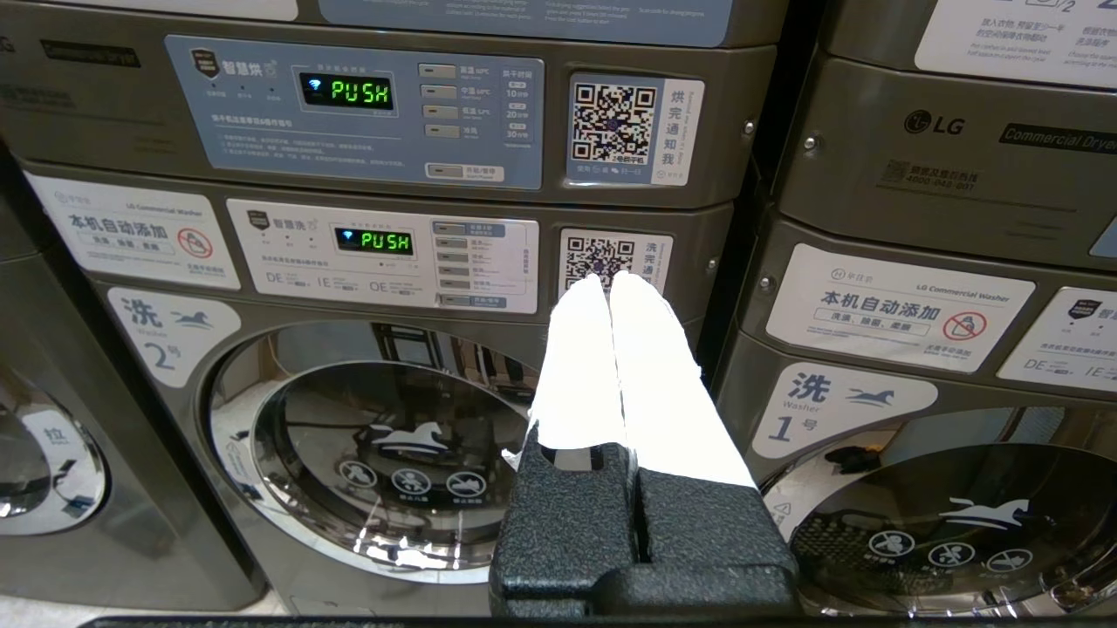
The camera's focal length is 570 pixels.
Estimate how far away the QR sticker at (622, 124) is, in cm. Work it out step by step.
True span ≈ 6.3 cm
Edges: (573, 121), (654, 126)
Span in pixels = √((654 - 573)² + (126 - 121)²) = 81 px
Distance from the camera = focal length × true span / span in pixels = 570 × 6.3 / 81 = 44.3 cm
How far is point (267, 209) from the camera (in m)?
0.51
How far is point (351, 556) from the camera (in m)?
0.85
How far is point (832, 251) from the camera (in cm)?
47.7
